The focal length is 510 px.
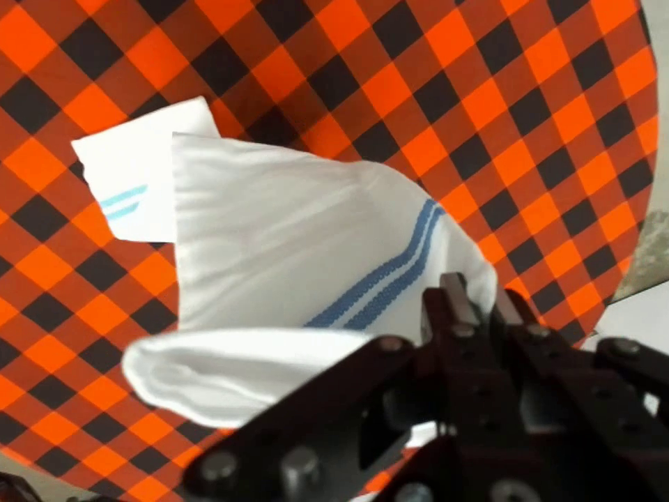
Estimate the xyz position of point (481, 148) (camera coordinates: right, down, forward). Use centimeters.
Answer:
(16.4, -11.4, 55.8)

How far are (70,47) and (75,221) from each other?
170 mm

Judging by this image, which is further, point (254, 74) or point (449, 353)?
point (254, 74)

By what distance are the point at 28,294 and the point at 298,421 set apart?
1.911ft

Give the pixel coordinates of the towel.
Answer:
(275, 238)

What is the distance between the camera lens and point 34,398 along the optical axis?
2.111 feet

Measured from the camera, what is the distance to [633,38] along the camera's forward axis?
520 millimetres

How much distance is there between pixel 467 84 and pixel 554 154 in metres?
0.137

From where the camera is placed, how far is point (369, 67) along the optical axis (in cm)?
50.8

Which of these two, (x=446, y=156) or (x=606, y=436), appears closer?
(x=606, y=436)

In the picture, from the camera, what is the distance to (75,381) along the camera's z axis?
639 millimetres

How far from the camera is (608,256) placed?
642mm

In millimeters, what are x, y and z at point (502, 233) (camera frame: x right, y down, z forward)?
(205, -22, 610)

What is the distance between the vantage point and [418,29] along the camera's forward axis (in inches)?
19.51

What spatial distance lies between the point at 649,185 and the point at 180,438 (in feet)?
2.236

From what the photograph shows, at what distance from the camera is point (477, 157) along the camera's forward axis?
1.844ft

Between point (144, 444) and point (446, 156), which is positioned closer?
point (446, 156)

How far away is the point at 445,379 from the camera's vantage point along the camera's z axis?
0.340 ft
